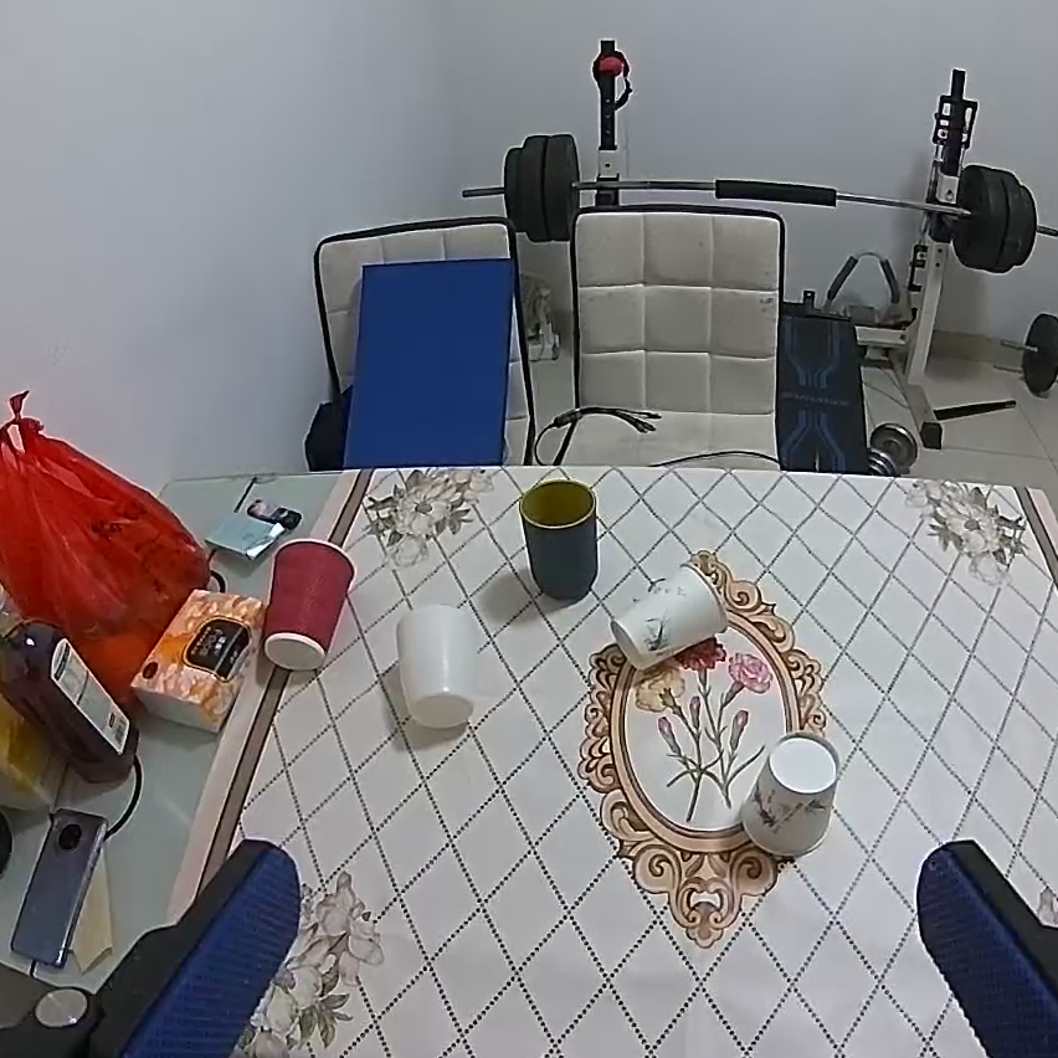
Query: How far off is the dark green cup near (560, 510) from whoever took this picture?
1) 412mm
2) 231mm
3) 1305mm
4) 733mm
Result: 4
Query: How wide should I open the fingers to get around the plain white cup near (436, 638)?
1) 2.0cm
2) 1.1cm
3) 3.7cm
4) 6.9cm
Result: 4
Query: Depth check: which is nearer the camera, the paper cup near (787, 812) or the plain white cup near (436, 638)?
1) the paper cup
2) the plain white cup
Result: 1
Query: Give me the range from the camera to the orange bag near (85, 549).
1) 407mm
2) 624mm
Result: 2
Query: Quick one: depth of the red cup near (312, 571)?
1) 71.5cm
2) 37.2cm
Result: 1
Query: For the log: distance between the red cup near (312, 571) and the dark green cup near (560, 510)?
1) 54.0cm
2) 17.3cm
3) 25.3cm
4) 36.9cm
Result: 3
